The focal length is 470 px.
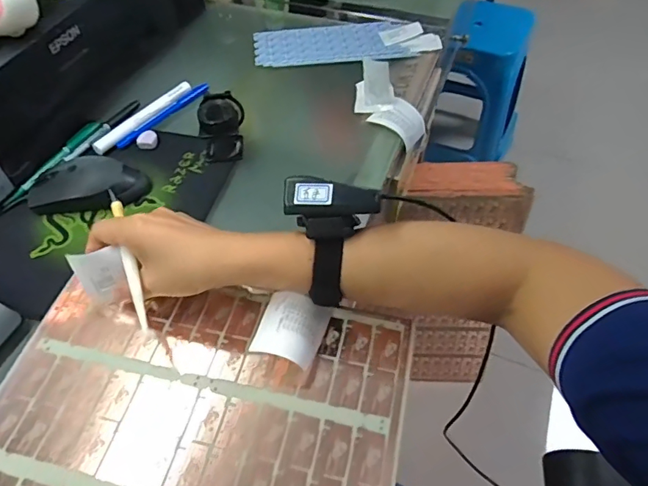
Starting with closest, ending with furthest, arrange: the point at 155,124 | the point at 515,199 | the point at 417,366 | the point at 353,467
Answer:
the point at 353,467 → the point at 155,124 → the point at 515,199 → the point at 417,366

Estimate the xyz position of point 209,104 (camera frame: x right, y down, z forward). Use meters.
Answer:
(-0.120, -0.144, 0.492)

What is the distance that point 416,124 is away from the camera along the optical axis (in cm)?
55.8

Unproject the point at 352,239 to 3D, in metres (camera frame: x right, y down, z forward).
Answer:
(0.021, -0.002, 0.343)

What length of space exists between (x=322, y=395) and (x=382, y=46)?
0.491 m

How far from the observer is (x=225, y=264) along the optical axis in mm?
345

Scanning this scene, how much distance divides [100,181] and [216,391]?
0.813 ft

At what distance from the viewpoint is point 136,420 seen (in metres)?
0.346

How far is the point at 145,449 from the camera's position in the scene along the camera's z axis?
1.097 ft

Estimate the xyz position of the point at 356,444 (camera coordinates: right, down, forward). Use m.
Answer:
(0.023, 0.144, 0.335)

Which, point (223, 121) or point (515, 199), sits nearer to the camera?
point (223, 121)

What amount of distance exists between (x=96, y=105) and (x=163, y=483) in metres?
0.454

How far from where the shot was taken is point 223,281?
1.148 ft

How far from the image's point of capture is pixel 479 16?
4.294ft

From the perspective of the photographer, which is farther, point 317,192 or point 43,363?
point 43,363

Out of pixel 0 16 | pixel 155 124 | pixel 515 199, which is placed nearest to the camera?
pixel 0 16

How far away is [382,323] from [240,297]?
12.4 centimetres

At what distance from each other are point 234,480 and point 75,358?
0.163 metres

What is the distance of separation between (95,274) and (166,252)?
0.087 meters

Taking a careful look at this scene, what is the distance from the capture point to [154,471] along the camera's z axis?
324 millimetres

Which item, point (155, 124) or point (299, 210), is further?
point (155, 124)

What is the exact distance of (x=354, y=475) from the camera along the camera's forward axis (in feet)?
1.061

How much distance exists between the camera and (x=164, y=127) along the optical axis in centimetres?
55.2
